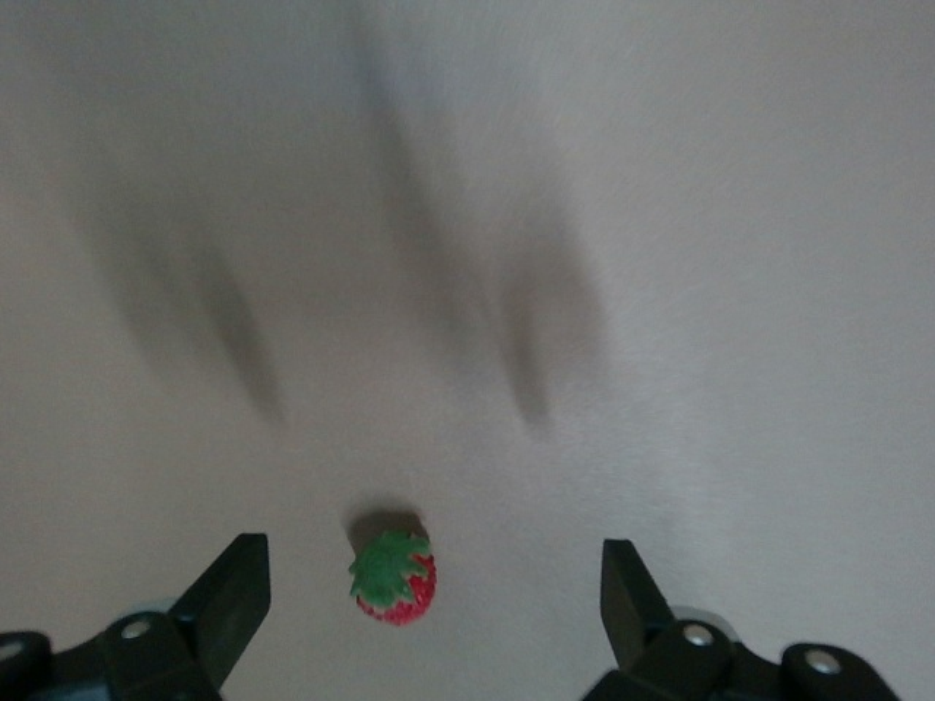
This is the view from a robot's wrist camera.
> How wide do my fingers need to spread to hold the bumpy red strawberry at (395, 570) in centimetres?
2.8
> Tell me how far into the scene the bumpy red strawberry at (395, 570) sits, measured from the camera. Report lengths in centimetres.
19.3
